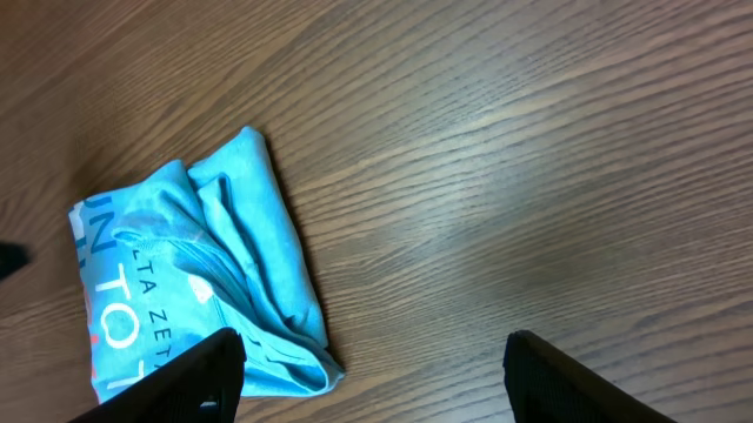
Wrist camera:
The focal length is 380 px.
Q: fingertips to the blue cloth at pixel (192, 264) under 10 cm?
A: no
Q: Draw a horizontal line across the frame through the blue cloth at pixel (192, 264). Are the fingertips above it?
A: no
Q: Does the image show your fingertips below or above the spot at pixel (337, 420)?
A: above
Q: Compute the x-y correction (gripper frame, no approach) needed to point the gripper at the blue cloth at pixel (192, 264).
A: left by 14.3 cm, down by 9.2 cm
